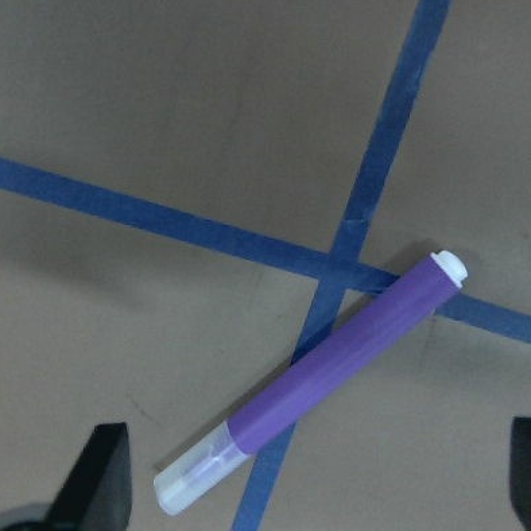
- the purple pen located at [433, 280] lateral side vs the fingertips: Right.
- tool tip to the purple pen along axis: 4 cm.
